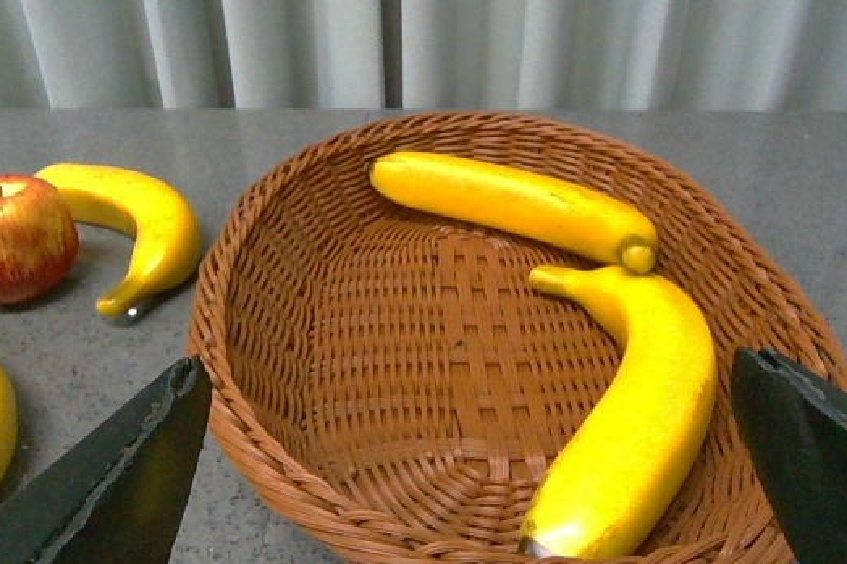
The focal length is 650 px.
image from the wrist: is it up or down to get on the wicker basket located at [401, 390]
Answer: Down
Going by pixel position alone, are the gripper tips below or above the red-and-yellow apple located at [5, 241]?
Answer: Below
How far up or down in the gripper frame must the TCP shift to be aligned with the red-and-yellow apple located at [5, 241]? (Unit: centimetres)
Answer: 10.9 centimetres down
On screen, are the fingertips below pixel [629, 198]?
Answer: Yes
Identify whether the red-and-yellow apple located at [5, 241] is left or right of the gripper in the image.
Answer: Left
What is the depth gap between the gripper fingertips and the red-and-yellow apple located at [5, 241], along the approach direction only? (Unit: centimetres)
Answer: 21.4 centimetres
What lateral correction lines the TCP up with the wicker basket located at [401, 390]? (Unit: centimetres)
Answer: 0.6 centimetres left
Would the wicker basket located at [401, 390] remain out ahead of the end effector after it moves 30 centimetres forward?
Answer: No
